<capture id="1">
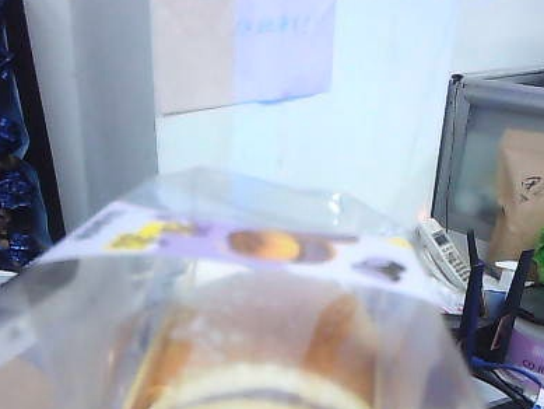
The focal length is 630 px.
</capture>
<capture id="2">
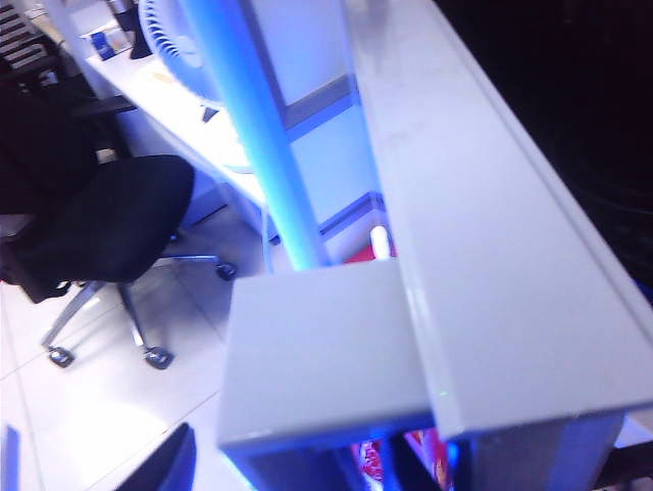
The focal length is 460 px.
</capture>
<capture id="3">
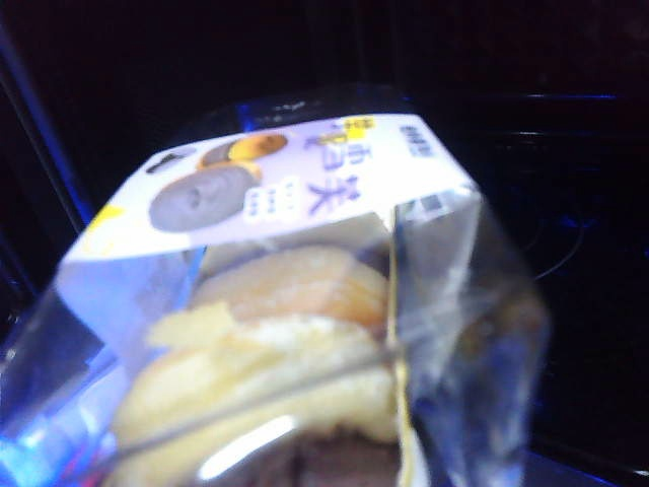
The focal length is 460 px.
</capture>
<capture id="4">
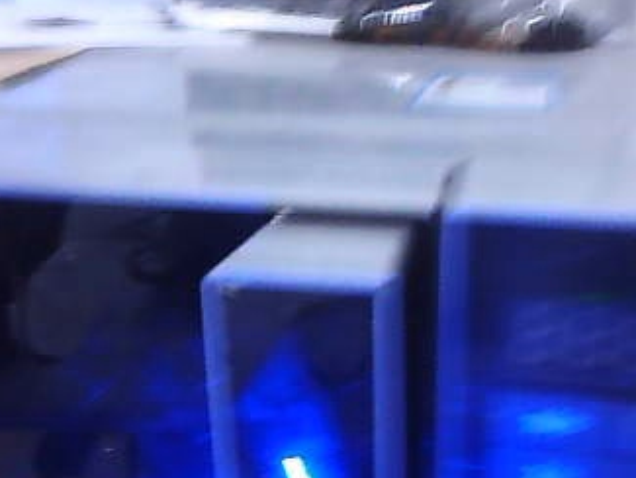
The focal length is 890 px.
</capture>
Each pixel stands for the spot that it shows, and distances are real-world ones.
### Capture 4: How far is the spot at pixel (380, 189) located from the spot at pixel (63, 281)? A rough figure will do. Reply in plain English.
The 3D distance between the spot at pixel (380, 189) and the spot at pixel (63, 281) comes to 83 mm.

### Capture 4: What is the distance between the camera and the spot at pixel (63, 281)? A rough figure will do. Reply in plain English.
In camera coordinates, the spot at pixel (63, 281) has a depth of 225 mm.

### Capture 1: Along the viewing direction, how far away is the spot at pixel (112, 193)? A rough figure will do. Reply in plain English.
Seen from the camera, the spot at pixel (112, 193) lies at a depth of 871 mm.

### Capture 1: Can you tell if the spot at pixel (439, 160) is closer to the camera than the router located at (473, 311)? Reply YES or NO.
NO

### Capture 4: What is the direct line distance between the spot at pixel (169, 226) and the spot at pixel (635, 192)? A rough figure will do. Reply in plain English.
The spot at pixel (635, 192) lies at a distance from the spot at pixel (169, 226) of about 108 mm.

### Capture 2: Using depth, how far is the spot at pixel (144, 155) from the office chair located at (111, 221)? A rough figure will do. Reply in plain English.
The spot at pixel (144, 155) and the office chair located at (111, 221) are 330 mm apart.

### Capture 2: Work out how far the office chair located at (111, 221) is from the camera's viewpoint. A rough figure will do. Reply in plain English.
In camera coordinates, the office chair located at (111, 221) has a depth of 1145 mm.

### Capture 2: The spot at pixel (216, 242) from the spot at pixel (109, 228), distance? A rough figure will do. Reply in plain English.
The 3D distance between the spot at pixel (216, 242) and the spot at pixel (109, 228) comes to 516 mm.

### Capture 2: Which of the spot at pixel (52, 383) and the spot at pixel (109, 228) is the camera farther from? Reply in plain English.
Ranking the spot at pixel (52, 383) and the spot at pixel (109, 228) by depth, the farther comes out as the spot at pixel (52, 383).

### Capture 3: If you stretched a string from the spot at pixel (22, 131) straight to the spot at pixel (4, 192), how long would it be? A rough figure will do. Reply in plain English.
From the spot at pixel (22, 131) to the spot at pixel (4, 192) it is 31 mm.

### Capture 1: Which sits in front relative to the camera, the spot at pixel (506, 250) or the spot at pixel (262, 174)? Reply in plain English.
Of the spot at pixel (262, 174) and the spot at pixel (506, 250), the one nearer the lens is the spot at pixel (262, 174).

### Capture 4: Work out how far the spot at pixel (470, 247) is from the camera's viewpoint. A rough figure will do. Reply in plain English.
By my estimate, the spot at pixel (470, 247) is 196 mm from the camera.

